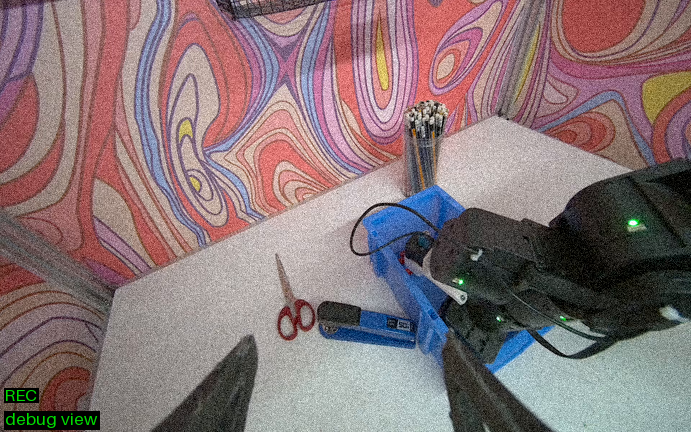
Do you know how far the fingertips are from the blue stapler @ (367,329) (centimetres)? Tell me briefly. 27.4 centimeters, roughly.
